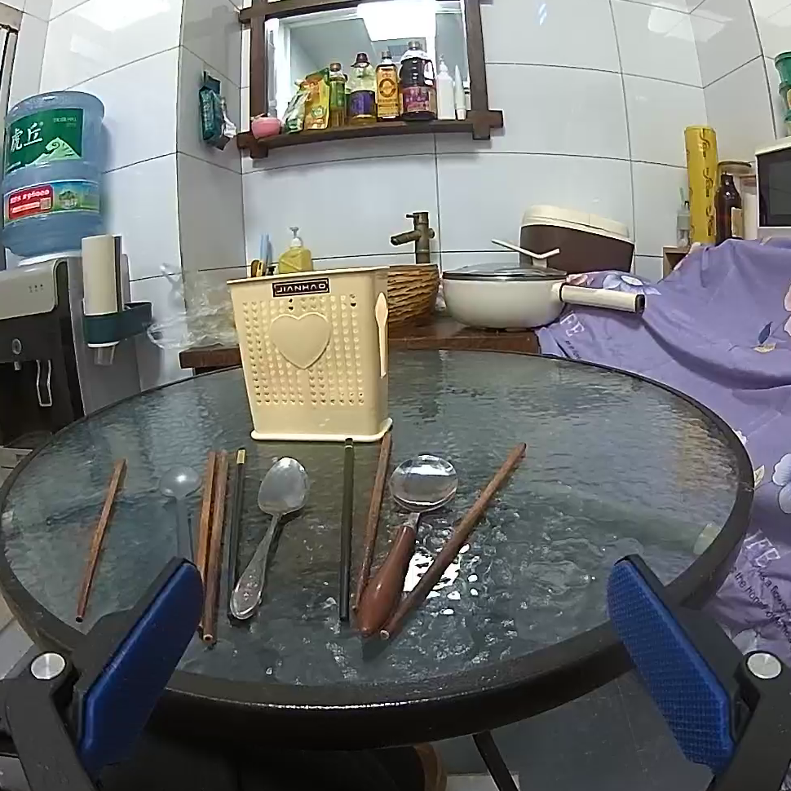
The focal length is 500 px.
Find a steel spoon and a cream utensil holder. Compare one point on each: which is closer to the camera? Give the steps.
Steel spoon: at (277, 509), depth ≈ 32.9 cm
Cream utensil holder: at (316, 354), depth ≈ 44.0 cm
Depths: 32.9 < 44.0
Closer: steel spoon
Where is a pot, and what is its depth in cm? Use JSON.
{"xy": [501, 294], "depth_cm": 99.1}
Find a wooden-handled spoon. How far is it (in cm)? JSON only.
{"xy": [407, 540], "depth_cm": 28.0}
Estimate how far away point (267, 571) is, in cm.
26.7
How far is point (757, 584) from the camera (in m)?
0.557
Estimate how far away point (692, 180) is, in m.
1.125
